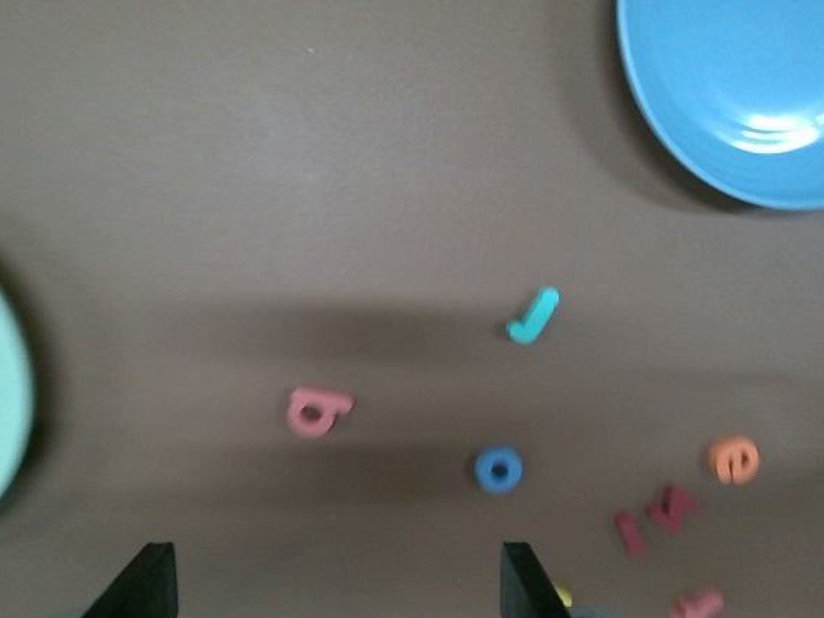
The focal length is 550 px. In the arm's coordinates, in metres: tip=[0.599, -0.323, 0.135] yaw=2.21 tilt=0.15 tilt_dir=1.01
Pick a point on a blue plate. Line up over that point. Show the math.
Blue plate: at (725, 71)
Where the gripper would land: (340, 404)
Offset right in the image ≈ 0.204 m
Offset up in the image ≈ 0.167 m
Image right, in the arm's axes = (cos(yaw), sin(yaw)) = (cos(2.21), sin(2.21)) = (-0.597, 0.803)
Image up, in the arm's axes = (-sin(yaw), cos(yaw)) = (-0.803, -0.597)
Move = offset right × image right + offset up × image up = 0.204 × (-0.597, 0.803) + 0.167 × (-0.803, -0.597) = (-0.256, 0.064) m
New position = tip + move = (0.599, -0.323) + (-0.256, 0.064) = (0.343, -0.259) m
Length of the move = √((-0.256)² + 0.064²) = 0.264 m
Lined up before moving (within 0.02 m)? 0.264 ≥ 0.02, so no
